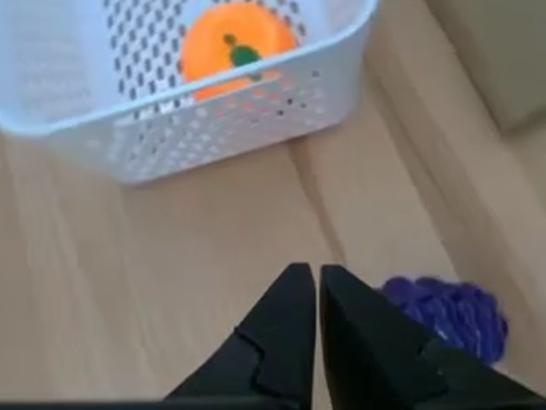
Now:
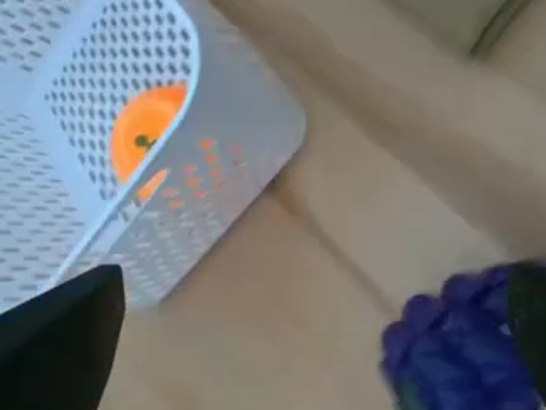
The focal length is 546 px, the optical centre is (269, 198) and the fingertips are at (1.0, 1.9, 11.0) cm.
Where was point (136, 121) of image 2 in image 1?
[233, 21]
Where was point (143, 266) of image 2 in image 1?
[146, 150]
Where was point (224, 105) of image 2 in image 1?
[346, 54]
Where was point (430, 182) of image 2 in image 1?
[427, 200]
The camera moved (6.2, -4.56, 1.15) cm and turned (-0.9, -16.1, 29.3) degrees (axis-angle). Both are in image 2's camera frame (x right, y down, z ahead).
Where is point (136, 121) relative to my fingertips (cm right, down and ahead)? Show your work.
In image 1: (233, 21)
Lens distortion: small
Without the rotation = (233, 21) rotated by (0.9, 16.1, -29.3) degrees = (296, 14)
Disparity in x = 296 - 136 = 160 px
Pixels from centre = 296 - 269 = 27 px
Depth = (focal length · move right - pixels from centre · move ahead) / disparity = (546 · 6.2 - 27 · 1.15) / 160 = (3385.2 - 31.05) / 160 = 3354.15 / 160 = 21.0 cm
Right of the camera = (x - centre x) · depth / focal length = (136 - 269) · 21.0 / 546 = -5.1 cm
Down from the camera = (y - centre y) · depth / focal length = (121 - 198) · 21.0 / 546 = -3.0 cm
Offset = (right, down, depth) - fingertips = (-5.1, -3.0, 21.0) - (1.0, 1.9, 11.0) = (-6.1, -4.9, 10.0) cm
Is that point where the fingertips would close? no
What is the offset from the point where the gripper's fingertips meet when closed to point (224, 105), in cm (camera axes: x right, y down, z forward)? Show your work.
In image 1: (346, 54)
Lens distortion: small
Without the rotation = (346, 54) rotated by (0.9, 16.1, -29.3) degrees = (415, -25)
Disparity in x = 415 - 224 = 191 px
Pixels from centre = 415 - 269 = 146 px
Depth = (focal length · move right - pixels from centre · move ahead) / disparity = (546 · 6.2 - 146 · 1.15) / 191 = (3385.2 - 167.9) / 191 = 3217.3 / 191 = 16.8 cm
Right of the camera = (x - centre x) · depth / focal length = (224 - 269) · 16.8 / 546 = -1.4 cm
Down from the camera = (y - centre y) · depth / focal length = (105 - 198) · 16.8 / 546 = -2.9 cm
Offset = (right, down, depth) - fingertips = (-1.4, -2.9, 16.8) - (1.0, 1.9, 11.0) = (-2.4, -4.8, 5.8) cm
Is that point where the fingertips would close? no
